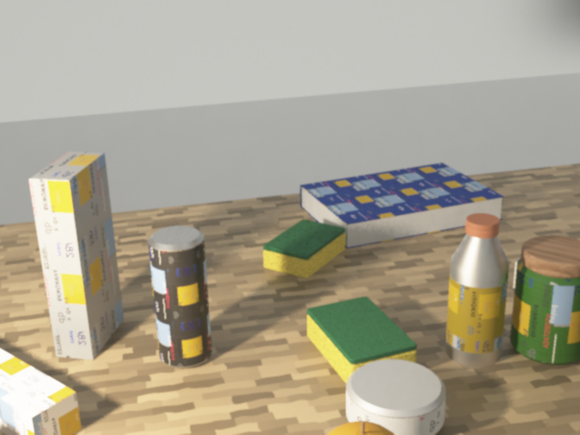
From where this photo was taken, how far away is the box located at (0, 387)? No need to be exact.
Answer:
approx. 696 mm
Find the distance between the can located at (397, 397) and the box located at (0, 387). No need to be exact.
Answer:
approx. 343 mm
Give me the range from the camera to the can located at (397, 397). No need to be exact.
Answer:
approx. 683 mm
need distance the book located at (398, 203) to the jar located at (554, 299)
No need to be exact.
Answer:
approx. 364 mm
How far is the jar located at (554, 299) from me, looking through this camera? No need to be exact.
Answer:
approx. 755 mm
